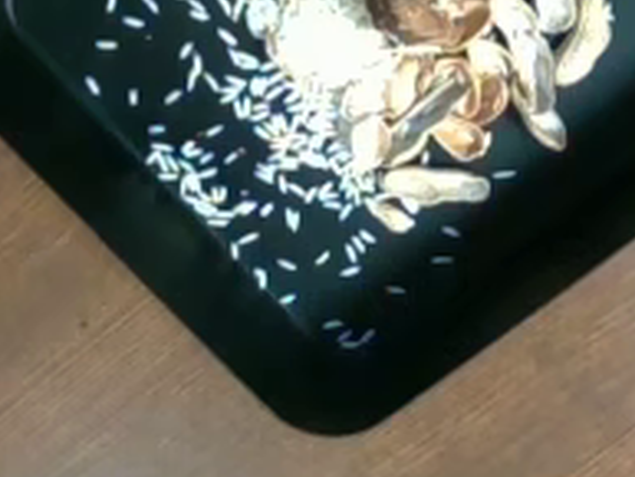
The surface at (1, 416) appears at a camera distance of 39cm.
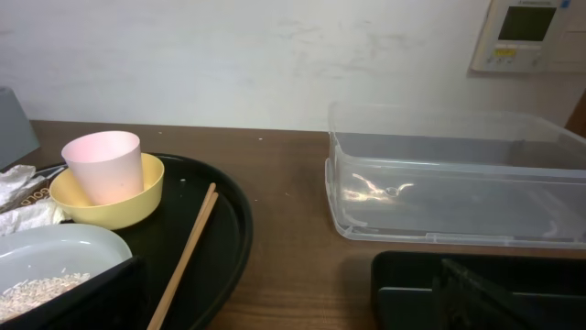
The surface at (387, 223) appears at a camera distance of 34cm.
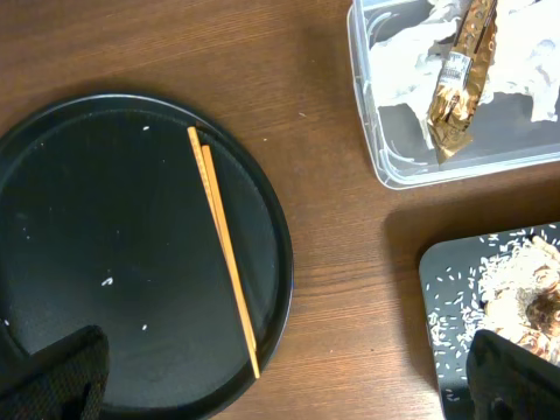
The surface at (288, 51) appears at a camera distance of 38cm.
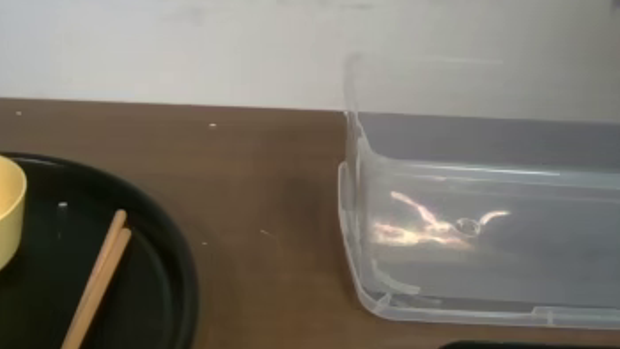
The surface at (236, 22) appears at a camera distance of 57cm.
